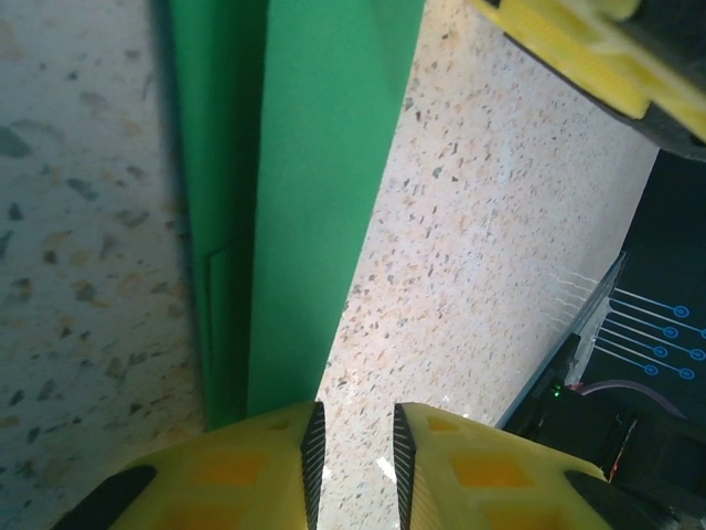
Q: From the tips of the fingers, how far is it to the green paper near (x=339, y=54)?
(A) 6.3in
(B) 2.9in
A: B
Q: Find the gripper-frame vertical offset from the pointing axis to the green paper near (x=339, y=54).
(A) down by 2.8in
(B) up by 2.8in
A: B
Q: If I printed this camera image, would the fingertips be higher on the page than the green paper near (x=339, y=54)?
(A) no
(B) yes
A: A
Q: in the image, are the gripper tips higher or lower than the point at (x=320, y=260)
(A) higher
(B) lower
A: B
